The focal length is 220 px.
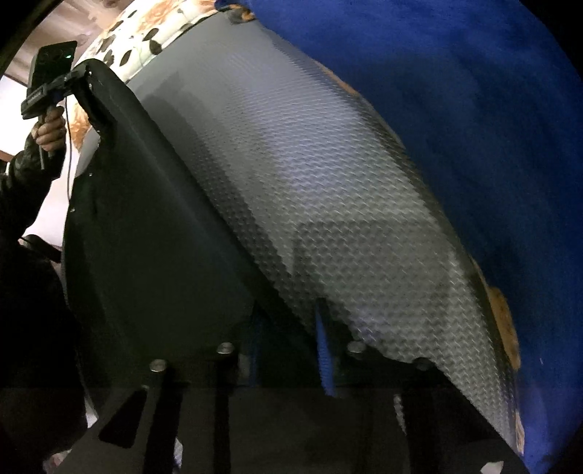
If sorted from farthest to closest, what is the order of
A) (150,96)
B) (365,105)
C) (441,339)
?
(150,96)
(365,105)
(441,339)

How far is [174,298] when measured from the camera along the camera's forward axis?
14.0 cm

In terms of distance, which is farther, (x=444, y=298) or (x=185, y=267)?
(x=185, y=267)

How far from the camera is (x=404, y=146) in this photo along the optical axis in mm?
116

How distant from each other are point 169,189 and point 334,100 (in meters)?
0.14

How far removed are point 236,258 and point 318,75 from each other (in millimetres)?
162

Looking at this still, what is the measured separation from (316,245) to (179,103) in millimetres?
246

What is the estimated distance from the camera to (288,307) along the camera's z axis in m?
0.12

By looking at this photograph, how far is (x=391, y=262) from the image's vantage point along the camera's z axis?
111 mm

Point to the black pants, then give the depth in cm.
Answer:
[153, 233], 14.9 cm

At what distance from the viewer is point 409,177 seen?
0.11 metres

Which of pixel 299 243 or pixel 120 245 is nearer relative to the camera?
pixel 299 243

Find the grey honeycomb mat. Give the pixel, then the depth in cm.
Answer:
[328,204], 12.8 cm

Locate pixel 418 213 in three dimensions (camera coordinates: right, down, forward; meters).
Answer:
(0.071, -0.019, 0.109)

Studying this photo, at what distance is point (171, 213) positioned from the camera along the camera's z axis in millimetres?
146

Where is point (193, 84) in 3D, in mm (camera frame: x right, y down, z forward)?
(-123, -208, 209)

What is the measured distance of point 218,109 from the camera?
7.01 inches

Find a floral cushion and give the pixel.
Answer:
(145,28)

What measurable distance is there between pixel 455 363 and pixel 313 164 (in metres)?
0.15

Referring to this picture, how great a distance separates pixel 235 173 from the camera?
15.5cm
